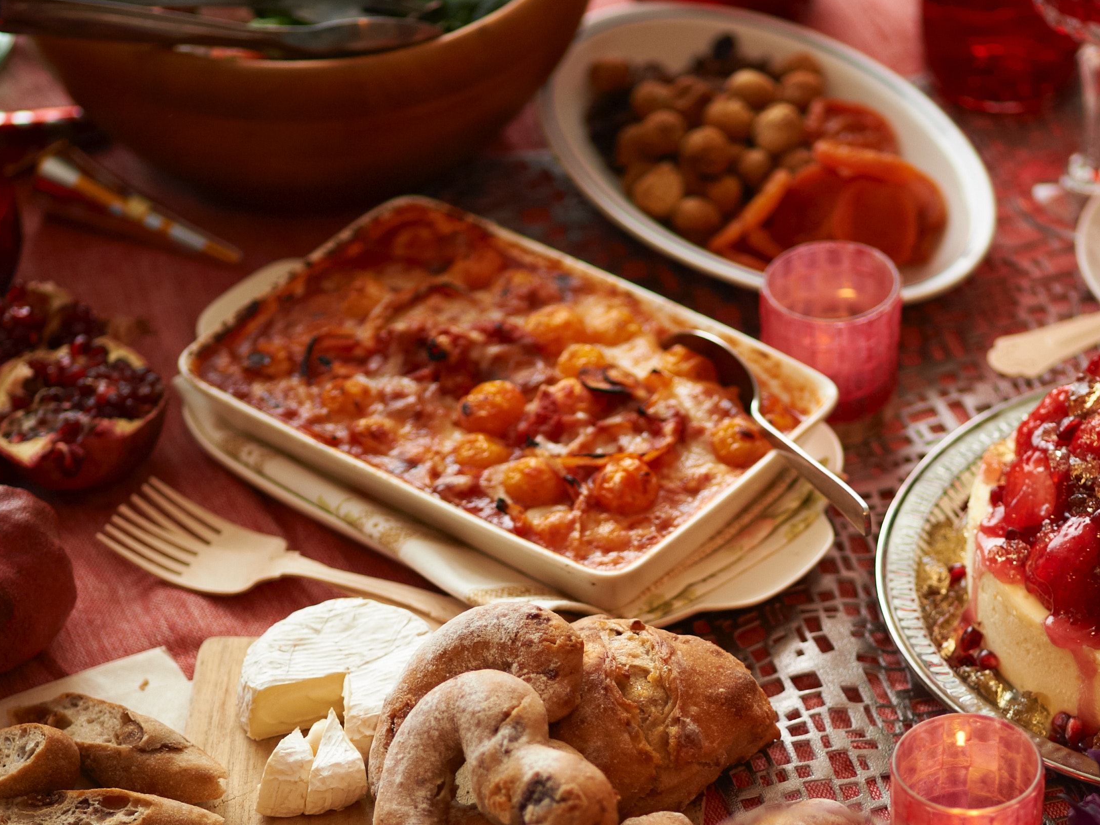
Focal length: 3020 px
[request] Which one is closer to the lens, the white ceramic baking dish or the white plate at pixel <774, 42>, in this image?
[reply] The white ceramic baking dish.
